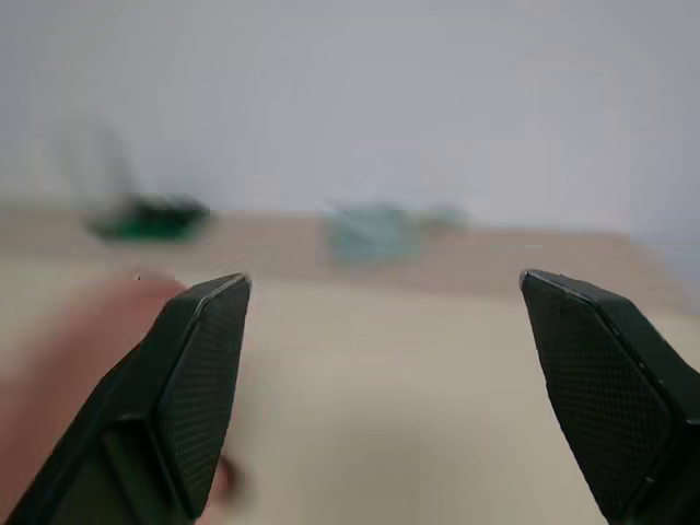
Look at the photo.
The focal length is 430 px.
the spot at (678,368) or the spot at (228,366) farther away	the spot at (228,366)
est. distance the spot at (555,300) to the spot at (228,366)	0.066 m
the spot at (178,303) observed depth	0.074 m
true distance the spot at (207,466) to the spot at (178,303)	0.028 m
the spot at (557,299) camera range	0.083 m
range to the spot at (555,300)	0.084 m
